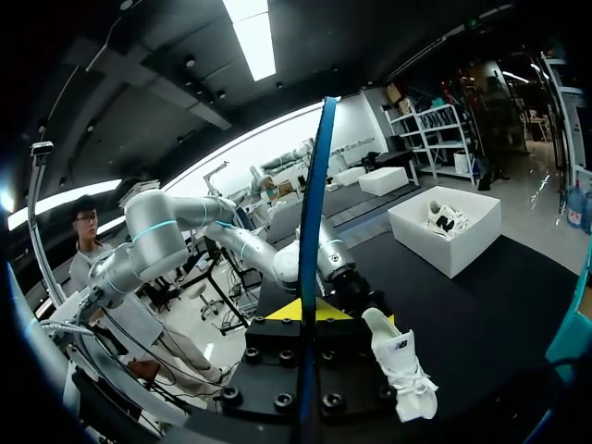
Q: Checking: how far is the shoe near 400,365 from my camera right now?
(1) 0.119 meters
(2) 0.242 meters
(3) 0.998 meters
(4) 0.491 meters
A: (2)
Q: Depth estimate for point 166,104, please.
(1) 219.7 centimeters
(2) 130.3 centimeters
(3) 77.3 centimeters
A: (1)
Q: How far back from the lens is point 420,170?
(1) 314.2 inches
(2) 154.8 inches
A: (2)
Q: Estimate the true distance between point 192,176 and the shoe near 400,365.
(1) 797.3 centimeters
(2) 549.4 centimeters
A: (2)
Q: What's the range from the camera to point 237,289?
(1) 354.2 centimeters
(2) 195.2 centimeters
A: (2)
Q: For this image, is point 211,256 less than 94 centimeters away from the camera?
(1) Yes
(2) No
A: (2)
